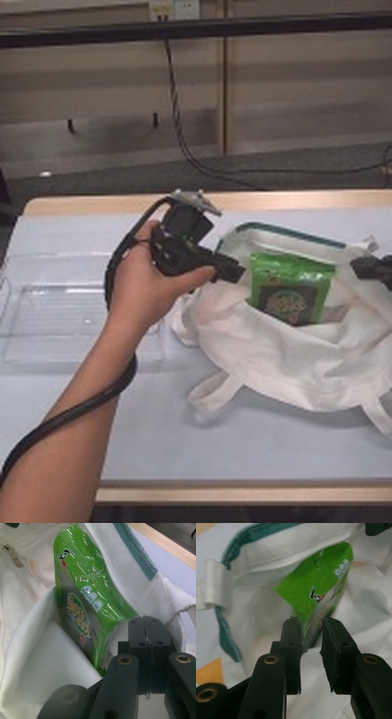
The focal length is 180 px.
How far apart are the packet seen at [85, 604] and pixel [30, 586] in real space, point to point?
A. 6 inches
B. 21 inches
C. 3 inches
D. 11 inches
A
How far apart are pixel [119, 703] and pixel [84, 655] in real space, point to point?
A. 7 inches
B. 4 inches
A
How far apart are pixel [0, 604] and pixel [179, 537] in real space, point to point?
A. 111 inches
B. 176 inches
C. 70 inches
D. 280 inches
C
How far apart are pixel [181, 671] and pixel [160, 690] in real space, point to point?
A. 1 inch
B. 8 inches
C. 2 inches
D. 4 inches
A
